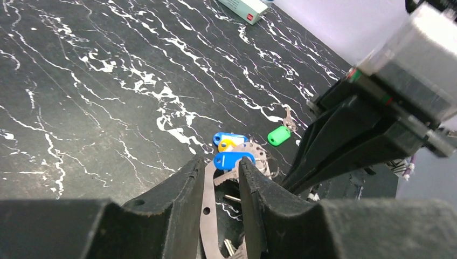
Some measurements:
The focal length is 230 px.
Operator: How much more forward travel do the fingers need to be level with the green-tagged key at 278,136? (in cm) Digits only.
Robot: 14
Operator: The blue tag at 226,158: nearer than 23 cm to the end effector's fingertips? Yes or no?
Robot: Yes
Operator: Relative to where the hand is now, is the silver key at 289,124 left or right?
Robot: right
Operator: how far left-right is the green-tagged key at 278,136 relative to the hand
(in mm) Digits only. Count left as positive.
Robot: -85
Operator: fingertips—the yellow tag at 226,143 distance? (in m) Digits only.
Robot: 0.15
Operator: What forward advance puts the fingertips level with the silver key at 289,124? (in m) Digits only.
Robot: 0.17
